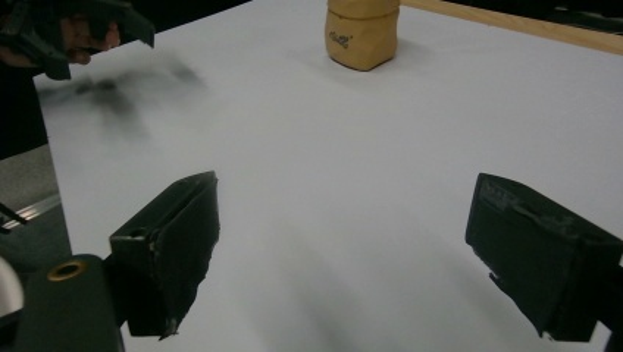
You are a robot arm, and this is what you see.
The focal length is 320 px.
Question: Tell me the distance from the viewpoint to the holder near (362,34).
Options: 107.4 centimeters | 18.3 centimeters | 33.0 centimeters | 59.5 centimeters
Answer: 33.0 centimeters

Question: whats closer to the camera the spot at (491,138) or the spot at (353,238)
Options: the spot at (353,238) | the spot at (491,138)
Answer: the spot at (353,238)

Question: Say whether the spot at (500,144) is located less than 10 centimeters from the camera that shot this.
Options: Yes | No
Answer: No

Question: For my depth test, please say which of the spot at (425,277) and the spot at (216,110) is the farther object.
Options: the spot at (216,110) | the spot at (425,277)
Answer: the spot at (216,110)

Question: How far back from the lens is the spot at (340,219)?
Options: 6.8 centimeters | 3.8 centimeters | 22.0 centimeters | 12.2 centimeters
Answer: 22.0 centimeters

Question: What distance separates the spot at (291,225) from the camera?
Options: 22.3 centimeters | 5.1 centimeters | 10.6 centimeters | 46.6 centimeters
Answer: 22.3 centimeters

